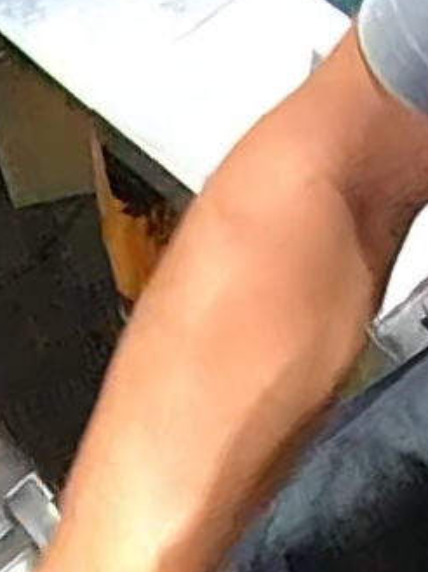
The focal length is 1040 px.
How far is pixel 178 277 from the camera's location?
38.1 cm

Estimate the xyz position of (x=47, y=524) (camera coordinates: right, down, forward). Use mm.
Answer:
(-184, 263, 1167)

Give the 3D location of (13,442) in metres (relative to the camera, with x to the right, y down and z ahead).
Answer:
(-0.287, 0.222, 1.494)

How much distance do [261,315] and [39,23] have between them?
623mm

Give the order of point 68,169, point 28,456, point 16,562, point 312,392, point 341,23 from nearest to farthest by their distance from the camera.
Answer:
point 312,392 → point 341,23 → point 16,562 → point 28,456 → point 68,169

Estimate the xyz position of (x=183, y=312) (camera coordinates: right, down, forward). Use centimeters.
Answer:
(-1.1, 0.9, 37.5)

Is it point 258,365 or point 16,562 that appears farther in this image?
point 16,562

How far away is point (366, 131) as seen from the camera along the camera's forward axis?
0.37 m

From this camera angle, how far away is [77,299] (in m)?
1.60

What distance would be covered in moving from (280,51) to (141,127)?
0.14 metres

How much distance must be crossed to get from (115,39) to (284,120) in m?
0.55

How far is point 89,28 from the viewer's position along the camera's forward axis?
91.5 centimetres

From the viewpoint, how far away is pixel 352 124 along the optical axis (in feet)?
1.24

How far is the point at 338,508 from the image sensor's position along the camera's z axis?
585 mm

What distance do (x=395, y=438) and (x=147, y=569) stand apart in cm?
29.0

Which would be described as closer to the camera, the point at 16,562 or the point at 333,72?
the point at 333,72

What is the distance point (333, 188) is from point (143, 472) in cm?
12.0

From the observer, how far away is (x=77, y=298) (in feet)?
5.25

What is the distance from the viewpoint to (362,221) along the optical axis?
386 millimetres

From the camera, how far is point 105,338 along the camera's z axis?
159.0 centimetres

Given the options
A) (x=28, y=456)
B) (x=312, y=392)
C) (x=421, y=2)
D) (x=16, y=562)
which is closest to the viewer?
(x=421, y=2)

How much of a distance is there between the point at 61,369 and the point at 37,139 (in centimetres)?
37.0

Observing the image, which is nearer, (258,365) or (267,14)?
(258,365)
